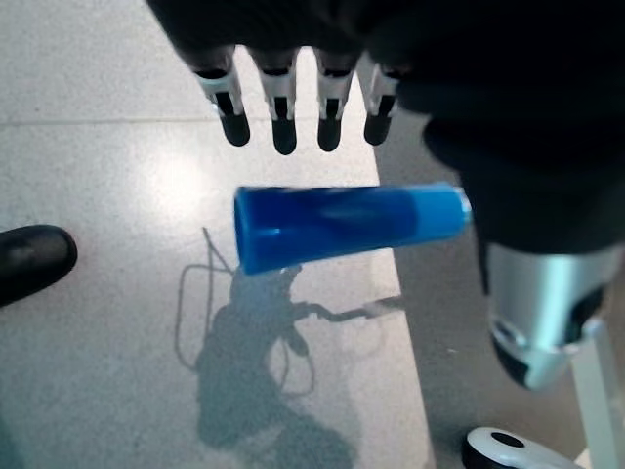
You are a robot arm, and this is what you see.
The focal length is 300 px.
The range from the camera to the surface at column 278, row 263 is 108 millimetres.
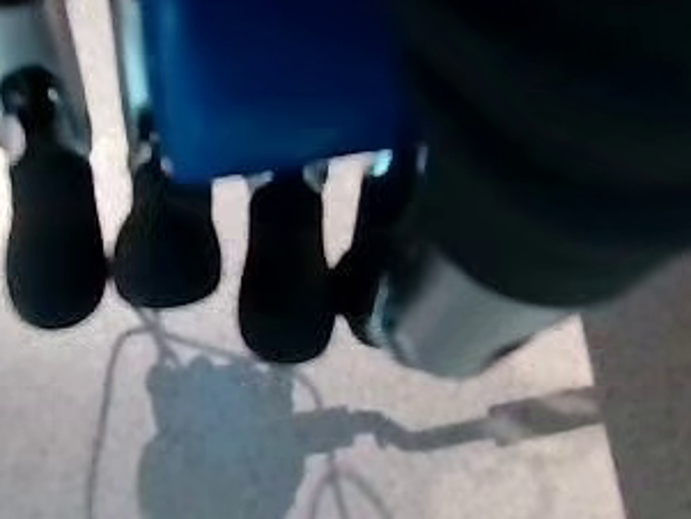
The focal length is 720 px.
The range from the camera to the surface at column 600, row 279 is 103 millimetres.
